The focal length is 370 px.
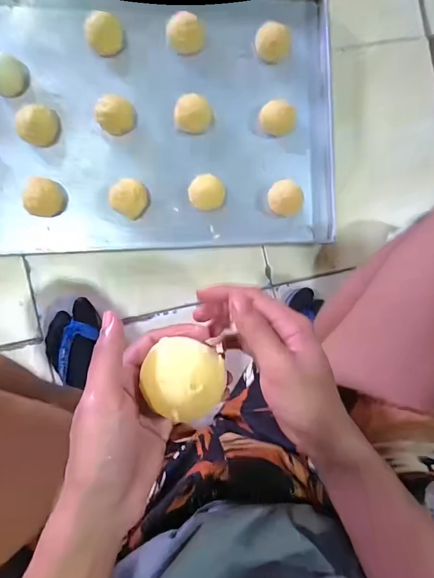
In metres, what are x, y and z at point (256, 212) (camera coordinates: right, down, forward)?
(0.072, -0.139, 0.668)

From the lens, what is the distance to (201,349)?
257 millimetres

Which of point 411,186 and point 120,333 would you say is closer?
point 120,333

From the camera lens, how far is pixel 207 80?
0.650 m

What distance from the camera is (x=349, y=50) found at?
707 millimetres

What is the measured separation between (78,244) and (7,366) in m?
0.307

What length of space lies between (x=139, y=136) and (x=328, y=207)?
0.360 meters

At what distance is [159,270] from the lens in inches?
25.01

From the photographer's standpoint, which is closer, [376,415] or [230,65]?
[376,415]

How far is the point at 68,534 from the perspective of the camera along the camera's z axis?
21.4 cm

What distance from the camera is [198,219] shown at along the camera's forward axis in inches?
25.65

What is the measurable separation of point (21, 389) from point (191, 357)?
0.731ft

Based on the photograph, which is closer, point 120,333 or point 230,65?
point 120,333

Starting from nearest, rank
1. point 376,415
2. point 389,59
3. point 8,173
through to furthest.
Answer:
point 376,415, point 8,173, point 389,59

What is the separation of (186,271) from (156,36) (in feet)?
1.321

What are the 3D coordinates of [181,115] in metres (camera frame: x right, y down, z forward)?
(-0.060, -0.292, 0.625)

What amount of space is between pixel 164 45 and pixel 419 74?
0.501 m

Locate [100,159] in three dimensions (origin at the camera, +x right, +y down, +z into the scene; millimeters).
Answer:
(-199, -221, 632)

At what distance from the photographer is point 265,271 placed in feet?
2.202

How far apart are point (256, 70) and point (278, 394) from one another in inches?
24.29

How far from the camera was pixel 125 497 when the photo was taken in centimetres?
23.0

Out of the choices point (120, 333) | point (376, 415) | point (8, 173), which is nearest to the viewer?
point (120, 333)

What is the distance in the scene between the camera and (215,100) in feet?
2.162
